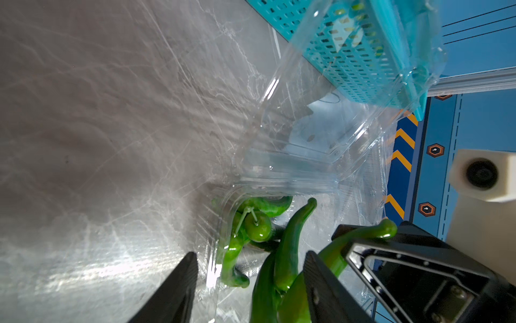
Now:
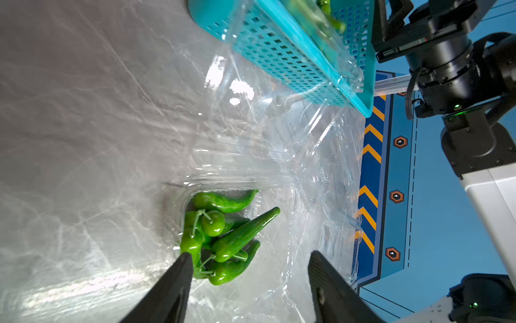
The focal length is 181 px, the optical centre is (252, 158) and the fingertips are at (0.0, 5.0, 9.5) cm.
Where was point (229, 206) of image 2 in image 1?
[270, 210]
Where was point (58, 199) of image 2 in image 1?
[88, 194]
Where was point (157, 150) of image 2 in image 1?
[195, 142]
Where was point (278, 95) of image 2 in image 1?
[318, 89]
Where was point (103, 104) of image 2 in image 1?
[140, 85]
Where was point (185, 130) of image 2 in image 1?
[224, 122]
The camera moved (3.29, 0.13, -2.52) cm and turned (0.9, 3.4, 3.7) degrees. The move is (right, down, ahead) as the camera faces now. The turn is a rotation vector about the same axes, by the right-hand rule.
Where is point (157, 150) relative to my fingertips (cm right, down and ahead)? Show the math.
Same point in image 1: (195, 142)
Lens distortion: small
Without the rotation = (195, 142) rotated by (-0.9, -3.4, -3.7) degrees = (182, 149)
Parallax in x = 182 - 157 = 25 px
Pixels from centre = 182 - 252 = -70 px
Depth = (focal length × move right - pixels from centre × move ahead) / parallax = (181 × 3.29 - (-70) × (-2.52)) / 25 = (595.49 - 176.4) / 25 = 419.09 / 25 = 16.8 cm
Right of the camera = (x - centre x) × depth / focal length = (157 - 252) × 16.8 / 181 = -8.8 cm
Down from the camera = (y - centre y) × depth / focal length = (150 - 158) × 16.8 / 181 = -0.7 cm
Offset = (right, down, depth) - fingertips = (-8.8, -0.7, 16.8) - (0.0, 5.0, 9.5) = (-8.8, -5.7, 7.3) cm
Is that point where the fingertips would close? no
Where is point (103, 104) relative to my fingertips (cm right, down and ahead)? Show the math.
Same point in image 1: (140, 85)
Lens distortion: small
Without the rotation = (140, 85) rotated by (-0.9, -3.4, -3.7) degrees = (121, 93)
Parallax in x = 121 - 103 = 18 px
Pixels from centre = 121 - 252 = -131 px
Depth = (focal length × move right - pixels from centre × move ahead) / parallax = (181 × 3.29 - (-131) × (-2.52)) / 18 = (595.49 - 330.12) / 18 = 265.37 / 18 = 14.7 cm
Right of the camera ≈ -12.2 cm
Down from the camera ≈ -4.1 cm
Offset = (right, down, depth) - fingertips = (-12.2, -4.1, 14.7) - (0.0, 5.0, 9.5) = (-12.2, -9.1, 5.2) cm
Is that point where the fingertips would close? no
